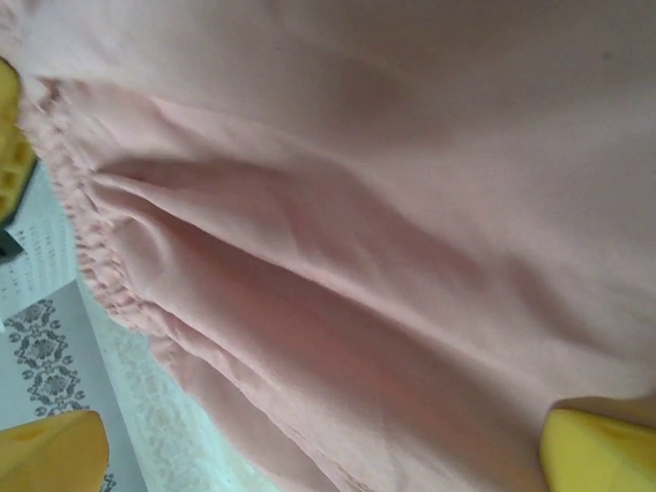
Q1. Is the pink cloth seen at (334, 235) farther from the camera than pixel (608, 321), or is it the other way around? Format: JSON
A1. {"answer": "pink cloth seen at (334, 235)"}

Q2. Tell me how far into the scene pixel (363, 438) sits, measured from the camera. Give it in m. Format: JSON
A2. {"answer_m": 0.115}

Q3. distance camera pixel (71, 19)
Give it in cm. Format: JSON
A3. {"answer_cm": 14.6}

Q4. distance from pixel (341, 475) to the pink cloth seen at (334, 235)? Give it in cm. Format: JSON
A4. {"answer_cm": 7.2}

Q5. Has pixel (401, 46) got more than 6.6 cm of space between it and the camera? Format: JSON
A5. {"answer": true}

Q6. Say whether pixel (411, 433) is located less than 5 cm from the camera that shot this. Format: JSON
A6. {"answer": false}

